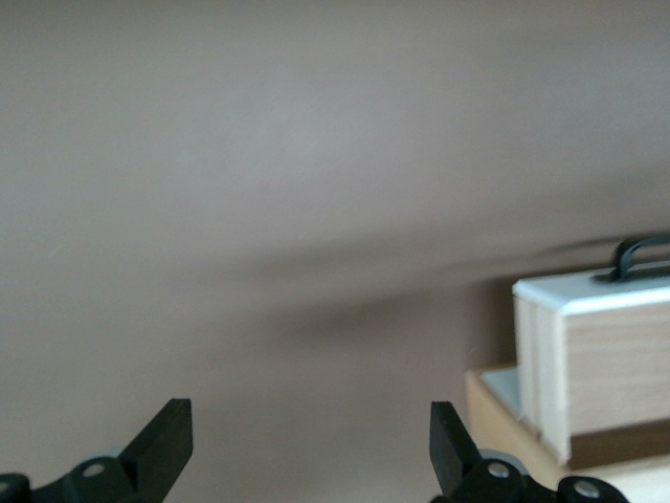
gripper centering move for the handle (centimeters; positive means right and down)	[+27, -4]
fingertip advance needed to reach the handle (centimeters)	21
